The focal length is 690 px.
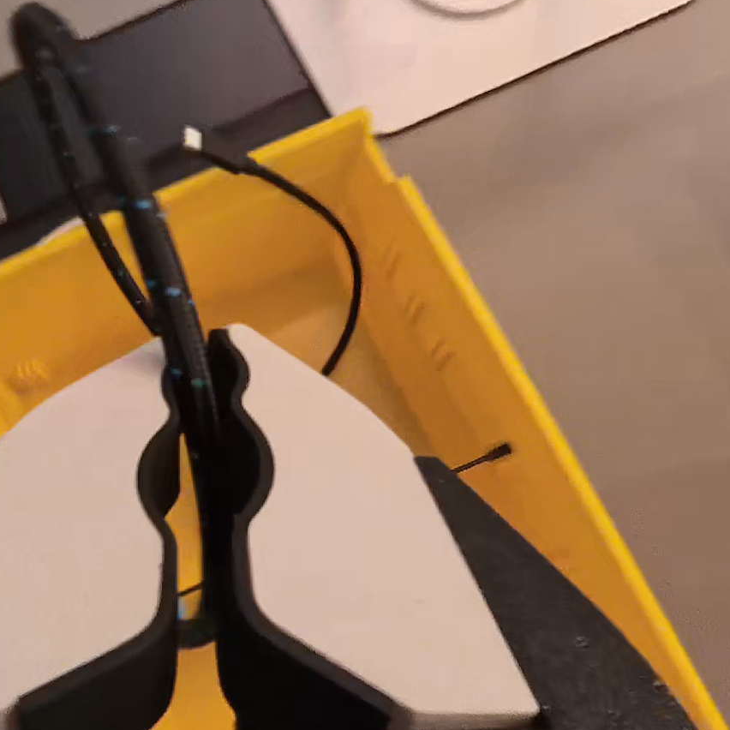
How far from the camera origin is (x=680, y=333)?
1.263ft

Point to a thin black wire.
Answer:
[357,302]

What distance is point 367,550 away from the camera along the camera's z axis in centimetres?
8.2

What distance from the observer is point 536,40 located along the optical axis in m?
0.420

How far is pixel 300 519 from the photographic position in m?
0.084

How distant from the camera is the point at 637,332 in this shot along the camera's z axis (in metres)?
0.383

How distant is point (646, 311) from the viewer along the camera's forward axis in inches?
15.22

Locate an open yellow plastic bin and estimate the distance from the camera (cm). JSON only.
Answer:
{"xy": [440, 319], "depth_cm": 29.2}

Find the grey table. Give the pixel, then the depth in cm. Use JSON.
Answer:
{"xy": [725, 363], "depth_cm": 38.3}

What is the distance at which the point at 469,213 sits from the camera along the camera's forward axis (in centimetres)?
39.3

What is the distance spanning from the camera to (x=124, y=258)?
0.284m
